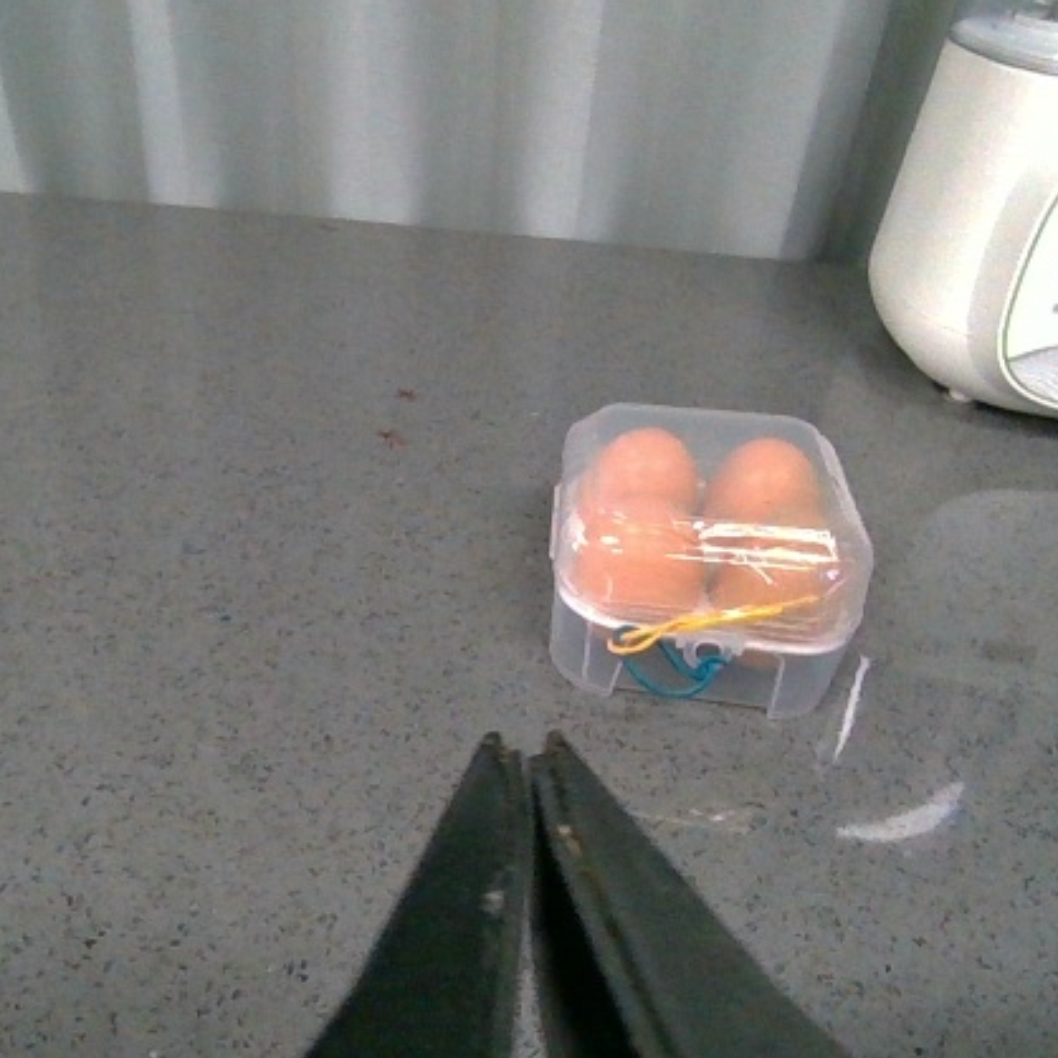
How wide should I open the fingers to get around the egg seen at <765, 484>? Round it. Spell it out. Four centimetres
